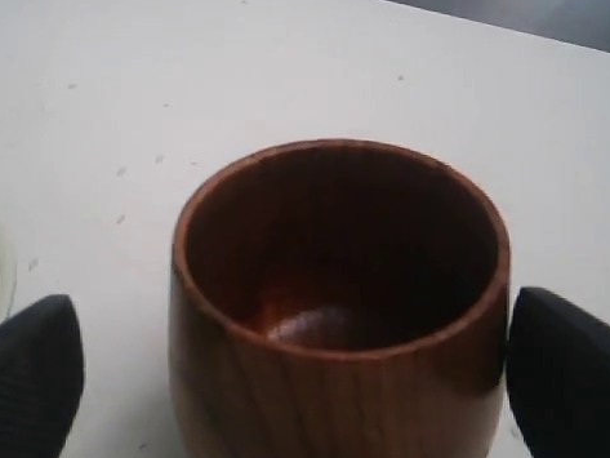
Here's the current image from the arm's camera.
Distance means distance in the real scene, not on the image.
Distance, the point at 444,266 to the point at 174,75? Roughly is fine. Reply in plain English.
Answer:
Straight-line distance, the point at 444,266 to the point at 174,75: 24 centimeters.
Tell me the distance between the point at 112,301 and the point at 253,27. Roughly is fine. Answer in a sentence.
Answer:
Taking depth into account, the point at 112,301 and the point at 253,27 are 24 centimeters apart.
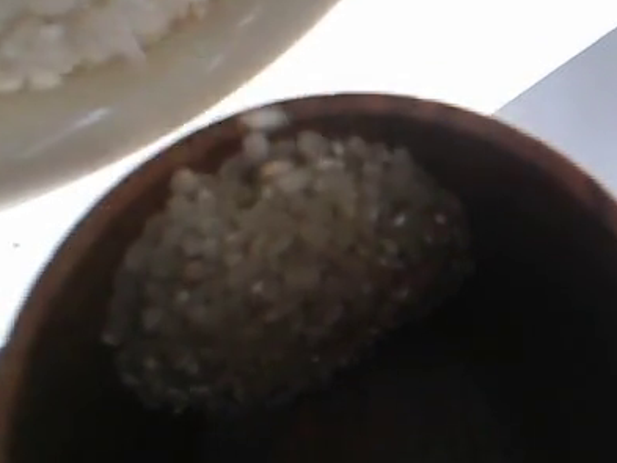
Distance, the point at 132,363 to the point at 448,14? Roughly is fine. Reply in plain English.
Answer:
Straight-line distance, the point at 132,363 to the point at 448,14: 22 centimeters.
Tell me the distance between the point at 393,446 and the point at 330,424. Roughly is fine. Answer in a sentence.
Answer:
Taking depth into account, the point at 393,446 and the point at 330,424 are 1 centimeter apart.
